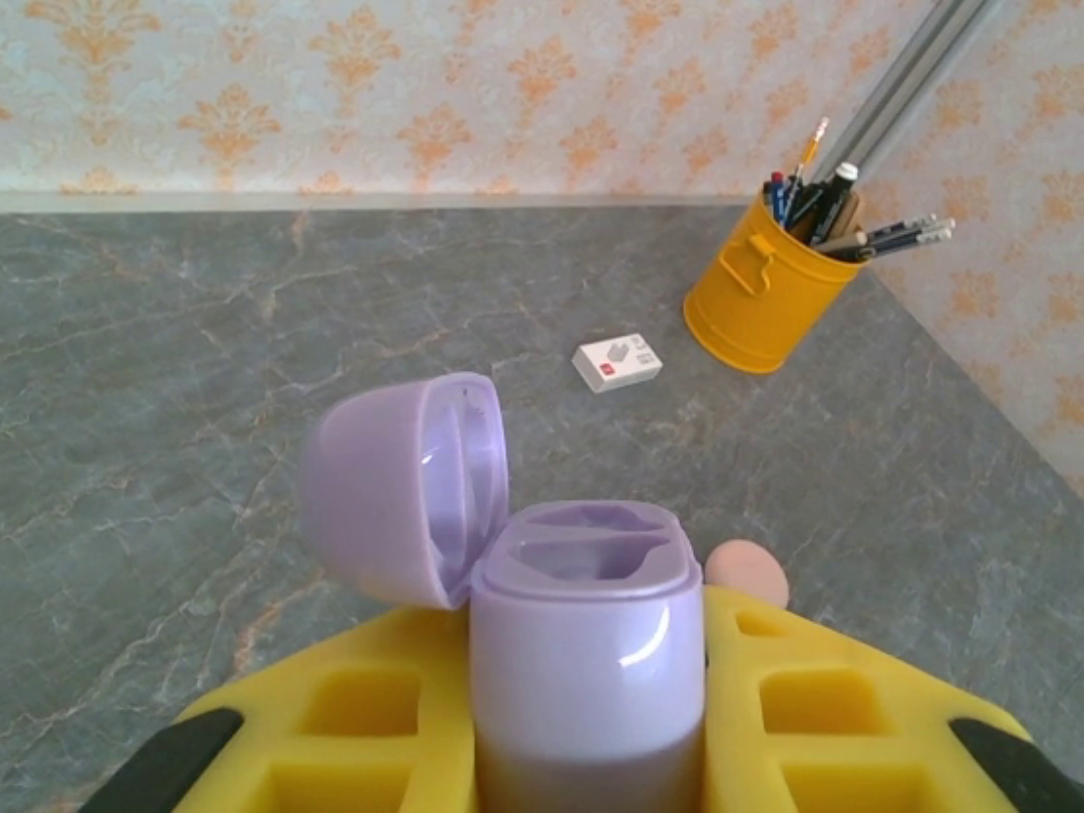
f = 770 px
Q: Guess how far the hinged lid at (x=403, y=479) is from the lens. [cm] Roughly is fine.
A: 7 cm
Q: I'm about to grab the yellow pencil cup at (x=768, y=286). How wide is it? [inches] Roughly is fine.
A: 3 in
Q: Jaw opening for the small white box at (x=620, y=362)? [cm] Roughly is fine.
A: 3 cm
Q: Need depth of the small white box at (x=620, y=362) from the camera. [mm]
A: 508 mm
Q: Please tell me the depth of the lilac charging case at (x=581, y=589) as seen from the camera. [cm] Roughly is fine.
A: 6 cm
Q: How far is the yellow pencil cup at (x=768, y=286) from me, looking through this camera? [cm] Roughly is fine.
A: 53 cm
